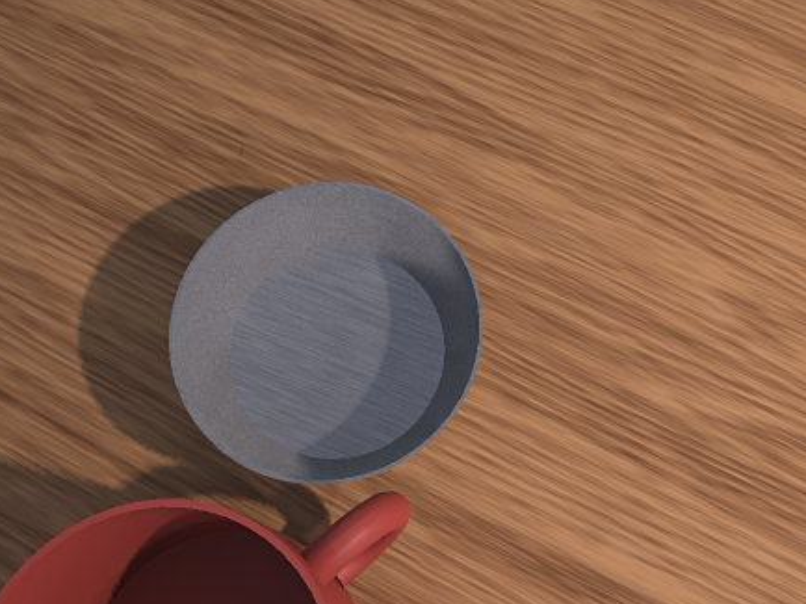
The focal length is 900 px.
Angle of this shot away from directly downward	18°
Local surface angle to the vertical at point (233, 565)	90°
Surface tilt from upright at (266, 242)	22°
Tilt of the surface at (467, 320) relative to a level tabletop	73°
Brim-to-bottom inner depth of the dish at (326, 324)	2.9 centimeters
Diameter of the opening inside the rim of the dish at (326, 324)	9.0 centimeters
